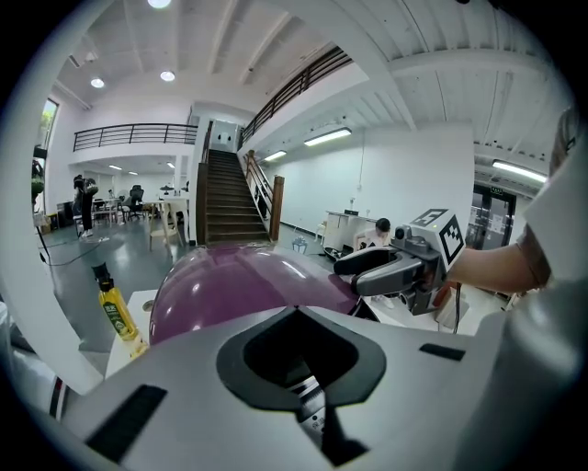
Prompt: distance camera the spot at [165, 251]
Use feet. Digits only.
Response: 5.5

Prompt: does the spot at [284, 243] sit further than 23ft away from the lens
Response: Nope.

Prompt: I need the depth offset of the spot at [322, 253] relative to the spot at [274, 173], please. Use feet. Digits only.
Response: -8.7

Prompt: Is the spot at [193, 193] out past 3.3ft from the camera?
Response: Yep.

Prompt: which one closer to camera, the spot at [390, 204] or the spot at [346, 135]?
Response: spot at [390, 204]

